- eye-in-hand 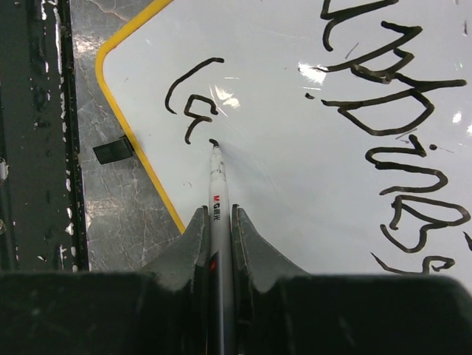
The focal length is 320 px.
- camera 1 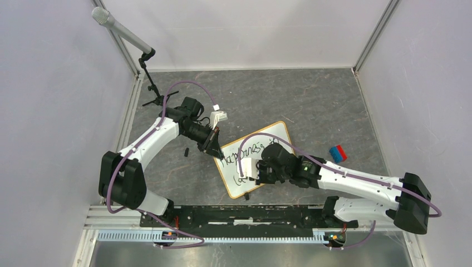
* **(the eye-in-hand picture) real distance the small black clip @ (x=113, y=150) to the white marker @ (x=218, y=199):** 9 cm
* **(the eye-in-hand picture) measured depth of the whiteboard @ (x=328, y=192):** 17 cm
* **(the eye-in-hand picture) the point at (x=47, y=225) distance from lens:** 23 cm
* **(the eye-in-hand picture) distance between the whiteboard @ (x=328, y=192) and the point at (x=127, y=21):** 18 cm
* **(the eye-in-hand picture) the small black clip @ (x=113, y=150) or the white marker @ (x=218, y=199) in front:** the white marker
